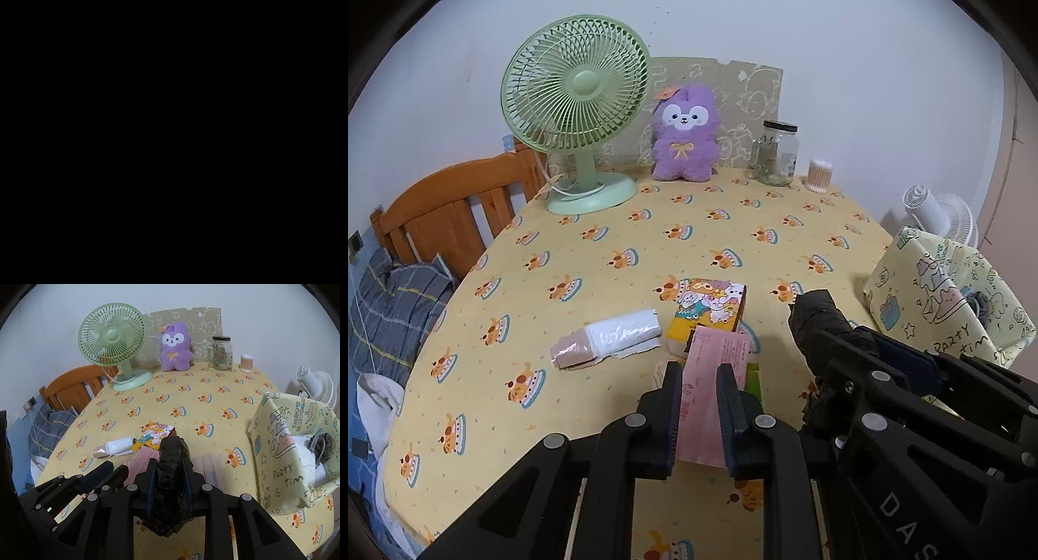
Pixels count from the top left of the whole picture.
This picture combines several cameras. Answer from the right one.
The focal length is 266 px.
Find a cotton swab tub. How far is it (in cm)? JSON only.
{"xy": [819, 175], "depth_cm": 49.4}
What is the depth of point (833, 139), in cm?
52.7
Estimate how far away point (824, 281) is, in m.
0.281
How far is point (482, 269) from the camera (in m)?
0.280
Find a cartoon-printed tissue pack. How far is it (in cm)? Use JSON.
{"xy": [710, 308], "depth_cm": 21.2}
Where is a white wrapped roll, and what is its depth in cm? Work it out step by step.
Position in the image: (611, 338)
Edge pixels: (600, 321), (609, 356)
Apparent size = √((609 − 600)² + (356 − 321)²) = 36 px
Real size ≈ 2.8 cm
Depth = focal length × real size ÷ apparent size = 266 × 2.8 ÷ 36 = 20.7 cm
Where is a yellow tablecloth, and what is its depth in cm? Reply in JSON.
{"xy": [606, 258], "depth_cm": 29.7}
